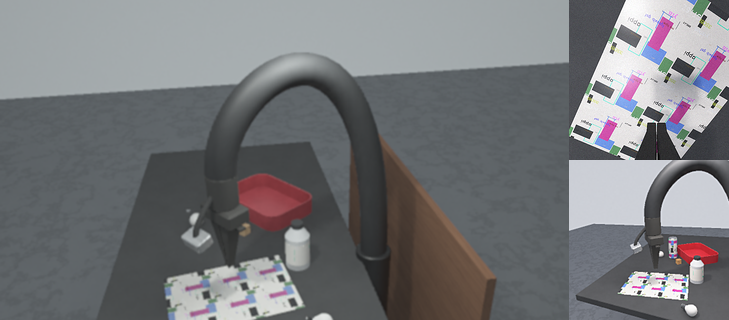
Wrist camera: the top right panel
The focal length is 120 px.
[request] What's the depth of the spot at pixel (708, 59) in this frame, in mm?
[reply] Around 177 millimeters.
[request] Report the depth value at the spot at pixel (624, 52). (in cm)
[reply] Around 17.7 centimeters.
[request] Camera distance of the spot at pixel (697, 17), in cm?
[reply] Around 16.2 centimeters.
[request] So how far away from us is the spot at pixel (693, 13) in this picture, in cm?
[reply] Around 16.0 centimeters.
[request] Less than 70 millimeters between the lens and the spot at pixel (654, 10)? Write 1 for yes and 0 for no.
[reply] 0
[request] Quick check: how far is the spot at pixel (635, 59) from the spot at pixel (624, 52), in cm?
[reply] Around 1.9 centimeters.
